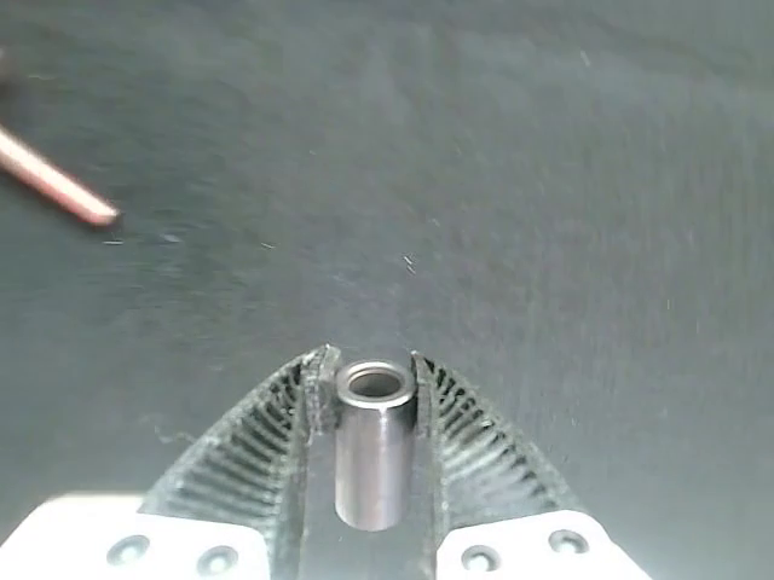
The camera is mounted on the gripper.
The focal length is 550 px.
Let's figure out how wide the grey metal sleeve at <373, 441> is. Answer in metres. 0.017 metres
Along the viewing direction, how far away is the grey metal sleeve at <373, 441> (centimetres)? 11.7 centimetres
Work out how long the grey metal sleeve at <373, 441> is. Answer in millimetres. 39 millimetres
